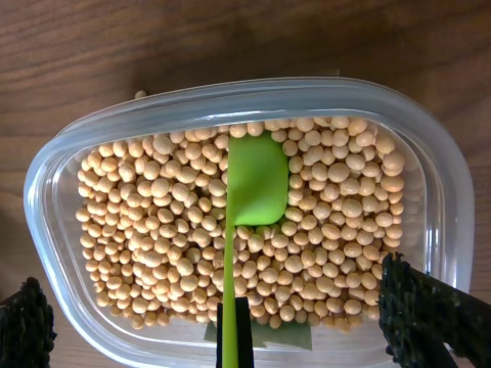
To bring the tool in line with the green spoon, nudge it right.
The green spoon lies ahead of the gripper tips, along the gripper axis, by 4.8 centimetres.
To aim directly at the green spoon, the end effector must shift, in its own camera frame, up.
